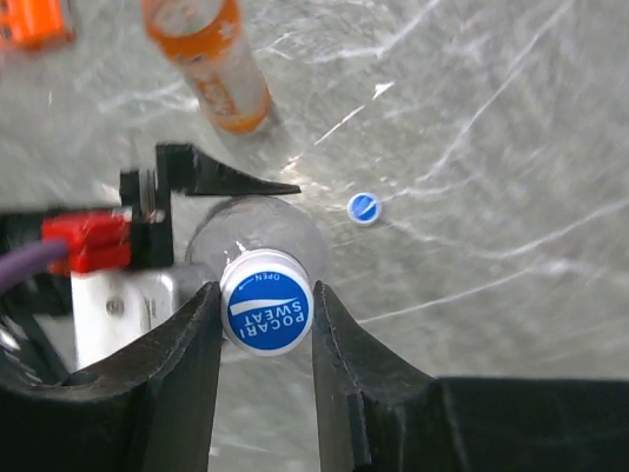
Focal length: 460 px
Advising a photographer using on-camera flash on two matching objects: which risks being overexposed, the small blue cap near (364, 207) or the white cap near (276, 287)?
the white cap
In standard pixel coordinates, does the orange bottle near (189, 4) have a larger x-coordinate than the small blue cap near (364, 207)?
no
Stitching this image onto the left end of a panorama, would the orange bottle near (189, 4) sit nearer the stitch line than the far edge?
no
